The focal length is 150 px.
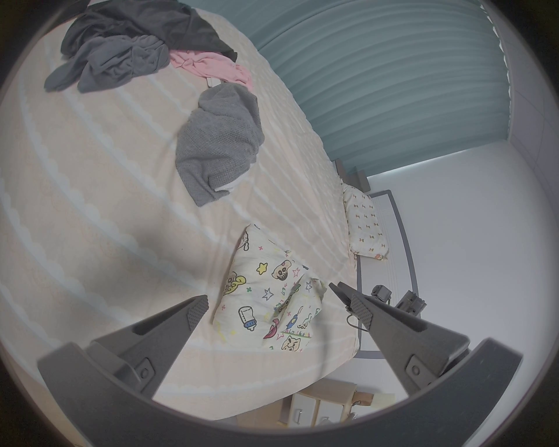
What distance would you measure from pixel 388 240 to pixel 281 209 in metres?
1.197

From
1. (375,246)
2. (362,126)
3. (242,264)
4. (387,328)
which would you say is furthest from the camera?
(362,126)

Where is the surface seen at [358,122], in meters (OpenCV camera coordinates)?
(0.749, -0.942, 1.151)

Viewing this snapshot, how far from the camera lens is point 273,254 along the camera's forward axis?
0.274 metres

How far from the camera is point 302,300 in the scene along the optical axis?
277 mm

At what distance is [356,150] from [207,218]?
5.571ft

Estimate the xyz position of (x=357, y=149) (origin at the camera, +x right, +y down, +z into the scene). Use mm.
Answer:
(836, -786, 1388)

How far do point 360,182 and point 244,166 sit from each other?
1669 mm

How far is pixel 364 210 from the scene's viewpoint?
3.993 feet

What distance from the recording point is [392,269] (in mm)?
965

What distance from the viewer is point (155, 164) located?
0.550 ft

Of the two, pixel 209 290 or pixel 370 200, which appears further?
pixel 370 200

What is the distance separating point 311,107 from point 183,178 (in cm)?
140.3

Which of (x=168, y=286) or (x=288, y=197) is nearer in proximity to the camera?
(x=168, y=286)

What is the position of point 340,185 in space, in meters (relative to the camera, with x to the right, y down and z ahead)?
(0.557, -0.337, 1.275)

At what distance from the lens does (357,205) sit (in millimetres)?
1193

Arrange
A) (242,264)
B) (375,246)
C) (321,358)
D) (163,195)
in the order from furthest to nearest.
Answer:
(375,246)
(321,358)
(242,264)
(163,195)

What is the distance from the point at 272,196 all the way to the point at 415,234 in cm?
130.5

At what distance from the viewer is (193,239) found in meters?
0.200

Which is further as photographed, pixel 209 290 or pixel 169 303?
pixel 209 290

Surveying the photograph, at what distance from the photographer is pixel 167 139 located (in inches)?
7.26

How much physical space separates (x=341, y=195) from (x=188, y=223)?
118.0 cm

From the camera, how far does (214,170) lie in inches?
7.87
